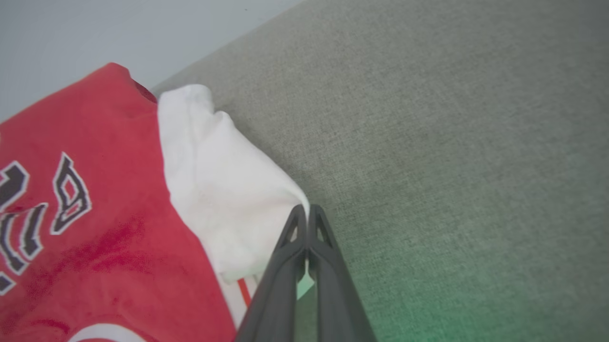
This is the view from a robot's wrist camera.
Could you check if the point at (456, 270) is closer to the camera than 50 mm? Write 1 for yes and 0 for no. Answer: 0
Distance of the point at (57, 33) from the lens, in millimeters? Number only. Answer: 325
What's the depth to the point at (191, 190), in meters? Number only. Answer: 0.142
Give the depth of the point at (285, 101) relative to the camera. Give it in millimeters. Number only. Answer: 165
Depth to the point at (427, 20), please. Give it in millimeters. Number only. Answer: 157
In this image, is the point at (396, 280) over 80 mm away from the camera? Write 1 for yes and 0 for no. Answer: 1
